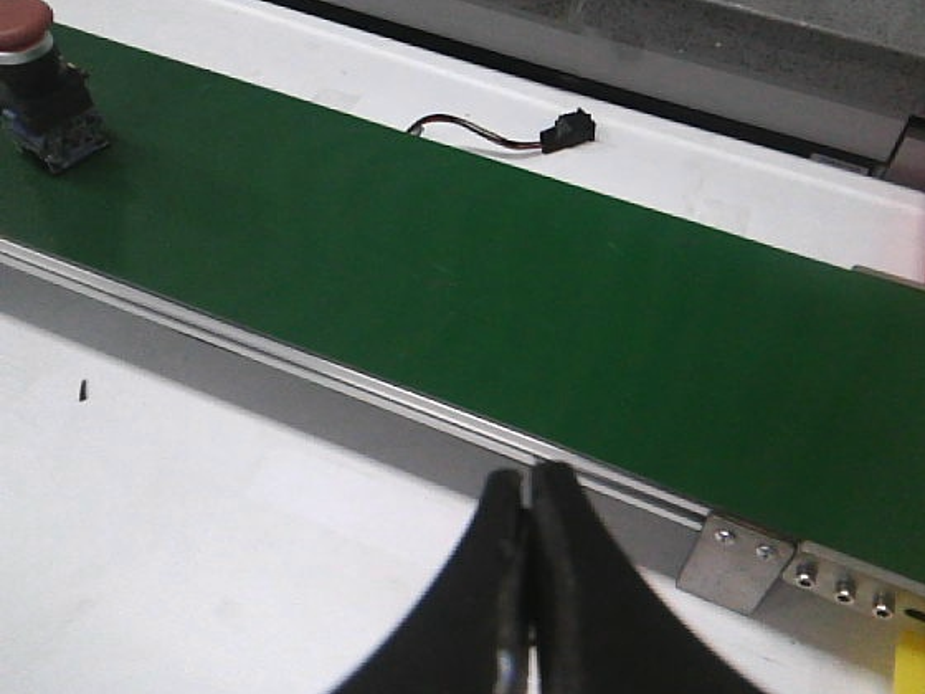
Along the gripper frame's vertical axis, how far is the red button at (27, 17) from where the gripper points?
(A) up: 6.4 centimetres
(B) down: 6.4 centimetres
A
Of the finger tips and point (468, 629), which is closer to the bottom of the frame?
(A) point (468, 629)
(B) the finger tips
A
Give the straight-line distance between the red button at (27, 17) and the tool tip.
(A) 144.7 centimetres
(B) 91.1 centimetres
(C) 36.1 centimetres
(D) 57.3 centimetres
C
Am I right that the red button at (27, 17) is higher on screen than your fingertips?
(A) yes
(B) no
A
